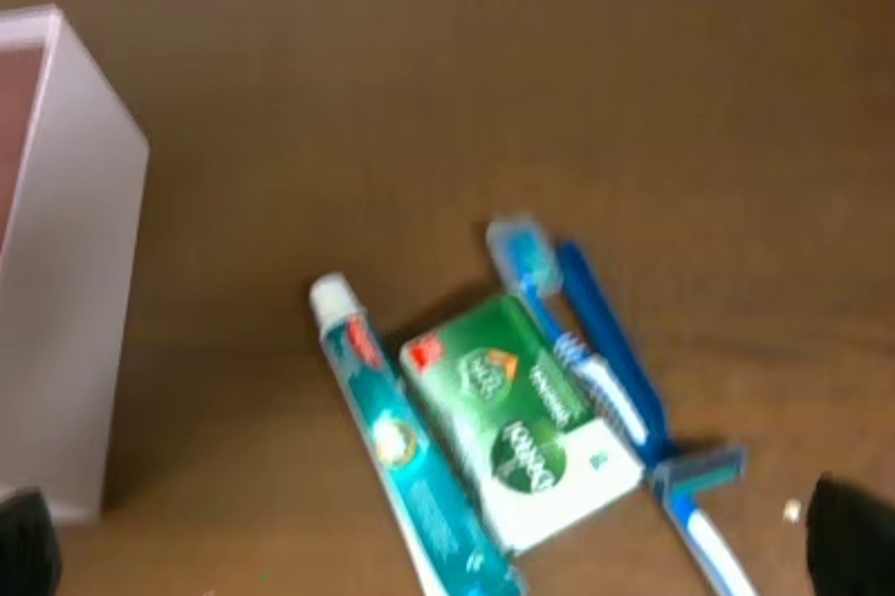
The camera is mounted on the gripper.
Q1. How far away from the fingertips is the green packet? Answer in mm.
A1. 173 mm away.

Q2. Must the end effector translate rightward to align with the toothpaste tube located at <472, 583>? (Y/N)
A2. Y

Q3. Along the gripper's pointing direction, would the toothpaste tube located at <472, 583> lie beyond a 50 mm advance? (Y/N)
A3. Y

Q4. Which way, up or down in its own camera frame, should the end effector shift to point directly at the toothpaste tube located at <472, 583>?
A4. It has to go down to point at the toothpaste tube located at <472, 583>.

